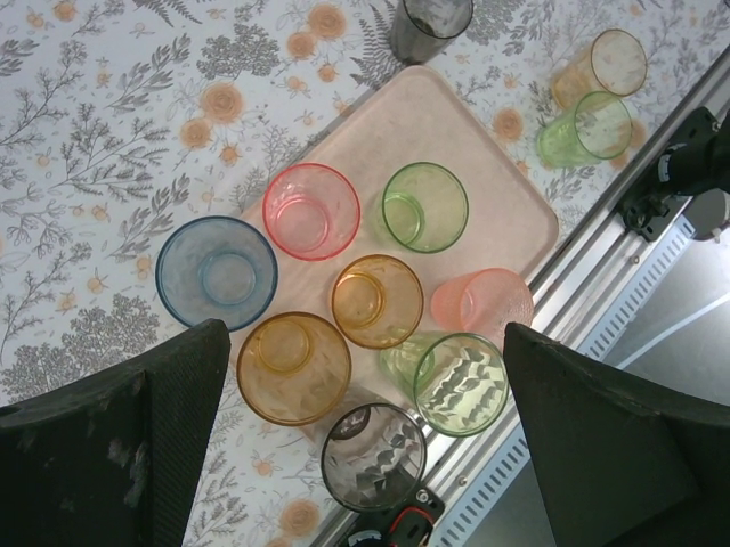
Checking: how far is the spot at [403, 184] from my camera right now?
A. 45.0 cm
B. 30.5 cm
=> A
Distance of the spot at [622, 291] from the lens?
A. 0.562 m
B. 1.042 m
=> A
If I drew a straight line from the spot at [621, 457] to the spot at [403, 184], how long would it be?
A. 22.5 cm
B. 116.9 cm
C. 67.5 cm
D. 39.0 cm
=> D
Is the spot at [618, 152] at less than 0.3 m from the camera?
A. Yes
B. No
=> B
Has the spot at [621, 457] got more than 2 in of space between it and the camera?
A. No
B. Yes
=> B
